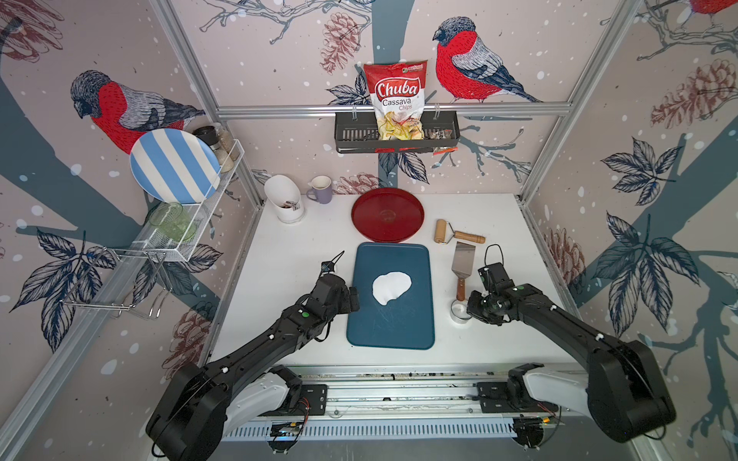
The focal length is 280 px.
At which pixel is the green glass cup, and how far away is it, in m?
(171, 218), 0.719 m
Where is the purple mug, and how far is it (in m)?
(321, 191), 1.164 m
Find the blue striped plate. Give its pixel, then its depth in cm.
(174, 166), 74.1 cm
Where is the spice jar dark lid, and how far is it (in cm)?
(210, 135), 80.2 cm
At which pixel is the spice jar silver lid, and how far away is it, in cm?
(226, 141), 86.9 cm
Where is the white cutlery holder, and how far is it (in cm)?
(283, 191), 109.9 cm
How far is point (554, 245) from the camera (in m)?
1.086
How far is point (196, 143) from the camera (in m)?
0.783
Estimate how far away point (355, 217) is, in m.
1.182
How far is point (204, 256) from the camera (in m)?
0.918
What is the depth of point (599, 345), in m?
0.454
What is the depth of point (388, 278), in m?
0.979
